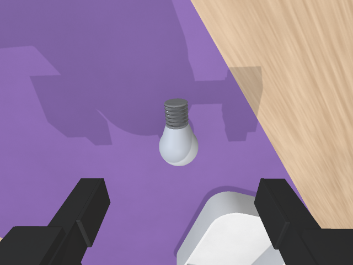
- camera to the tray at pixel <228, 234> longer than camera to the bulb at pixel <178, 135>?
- yes
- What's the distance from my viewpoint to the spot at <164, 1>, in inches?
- around 4.2 inches
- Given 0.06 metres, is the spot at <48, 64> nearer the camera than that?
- no
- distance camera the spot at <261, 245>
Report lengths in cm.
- around 22.5 centimetres
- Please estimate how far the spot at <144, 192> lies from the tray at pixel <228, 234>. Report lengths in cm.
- around 11.9 centimetres
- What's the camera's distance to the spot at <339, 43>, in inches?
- around 4.8 inches
